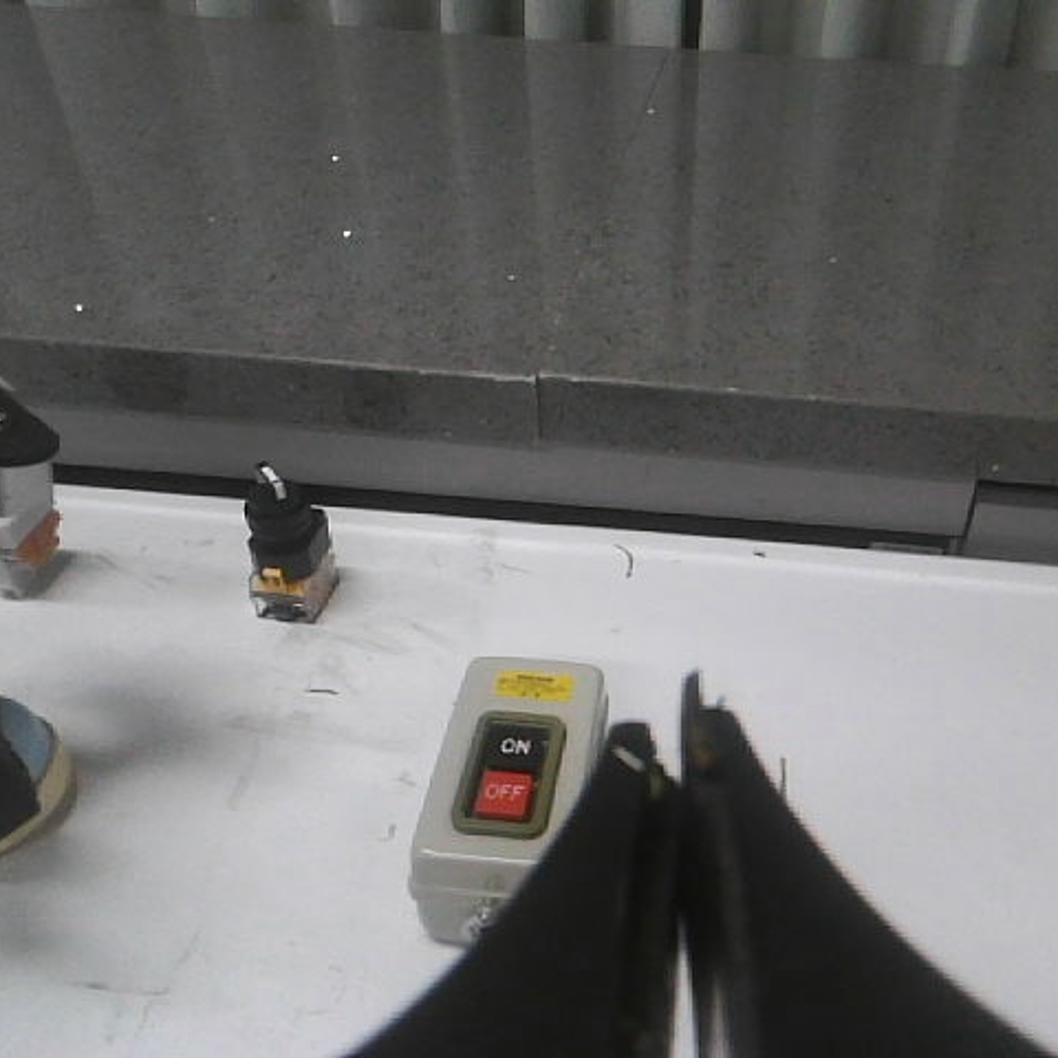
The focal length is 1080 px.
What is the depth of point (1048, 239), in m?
0.69
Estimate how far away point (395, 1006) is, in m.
0.37
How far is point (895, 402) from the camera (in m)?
0.52
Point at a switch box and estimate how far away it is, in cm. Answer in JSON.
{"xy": [519, 750], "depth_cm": 39.2}
